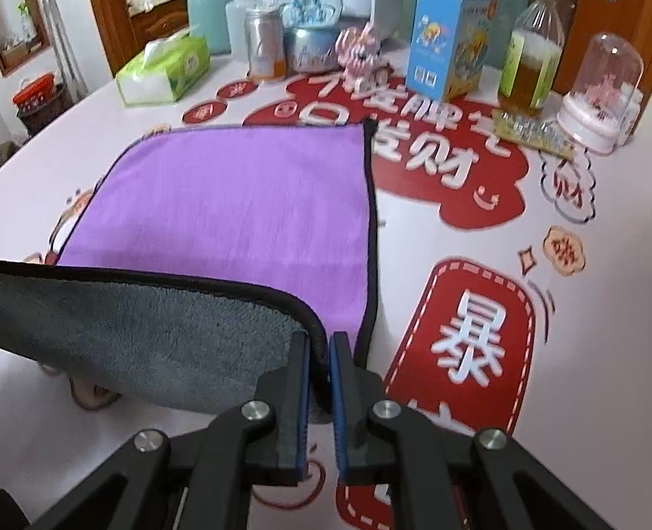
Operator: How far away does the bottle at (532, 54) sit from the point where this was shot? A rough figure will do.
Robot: That's 33 centimeters.
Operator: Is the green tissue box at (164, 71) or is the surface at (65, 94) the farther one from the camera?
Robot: The surface at (65, 94) is the more distant one.
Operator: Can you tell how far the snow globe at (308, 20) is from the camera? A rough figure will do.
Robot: About 40 centimeters.
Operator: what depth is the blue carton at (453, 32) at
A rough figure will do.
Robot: 32 centimeters or so.
